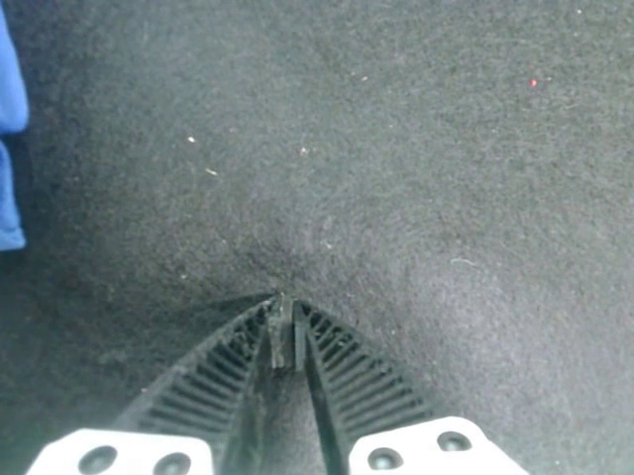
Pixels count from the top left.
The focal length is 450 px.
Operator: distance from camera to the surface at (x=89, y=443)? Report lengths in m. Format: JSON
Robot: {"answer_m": 0.072}
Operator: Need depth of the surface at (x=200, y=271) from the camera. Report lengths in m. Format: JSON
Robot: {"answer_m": 0.144}
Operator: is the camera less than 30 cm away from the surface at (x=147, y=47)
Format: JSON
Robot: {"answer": true}
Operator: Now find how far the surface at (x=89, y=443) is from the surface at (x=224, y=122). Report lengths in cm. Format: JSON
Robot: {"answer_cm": 10.0}
